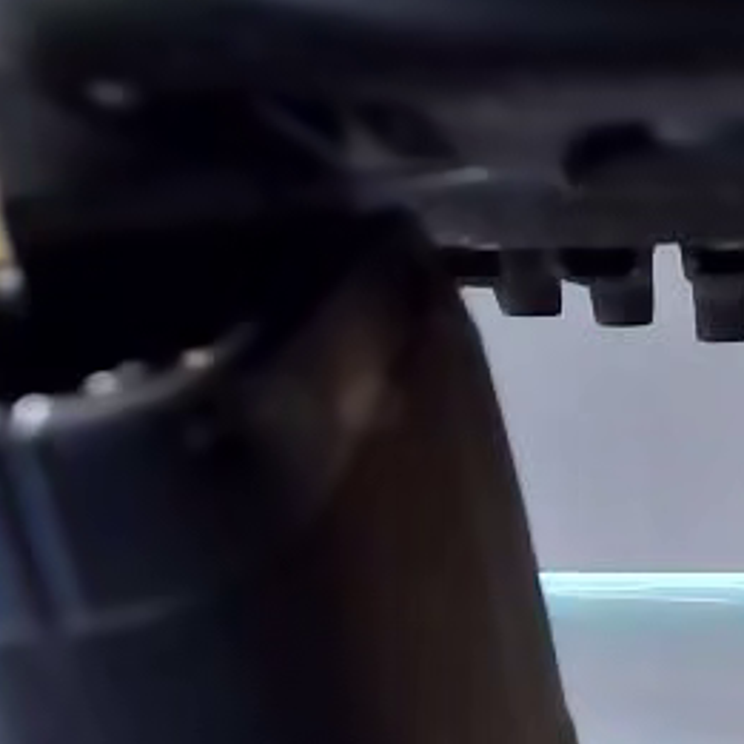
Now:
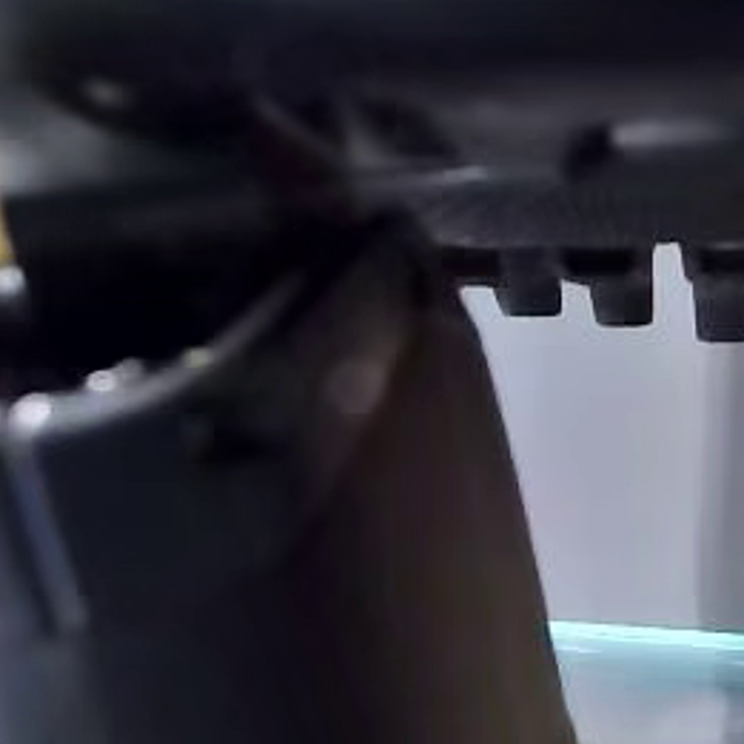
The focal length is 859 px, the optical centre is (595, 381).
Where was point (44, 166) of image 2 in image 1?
on the gripper
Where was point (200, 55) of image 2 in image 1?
on the gripper
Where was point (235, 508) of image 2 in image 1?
on the gripper
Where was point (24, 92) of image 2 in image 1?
on the gripper
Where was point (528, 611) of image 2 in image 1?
on the gripper
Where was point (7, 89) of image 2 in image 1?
on the gripper
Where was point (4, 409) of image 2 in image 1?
on the gripper
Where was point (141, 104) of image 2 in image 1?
on the gripper
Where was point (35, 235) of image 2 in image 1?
on the gripper
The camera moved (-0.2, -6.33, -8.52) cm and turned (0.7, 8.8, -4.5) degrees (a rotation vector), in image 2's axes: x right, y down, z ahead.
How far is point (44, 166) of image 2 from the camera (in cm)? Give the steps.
In image 1: it moves with the camera, so can't triangulate
Depth by eye ≈ 6.6 cm
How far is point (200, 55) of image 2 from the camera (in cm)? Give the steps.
In image 1: it moves with the camera, so can't triangulate
Depth by eye ≈ 6.4 cm
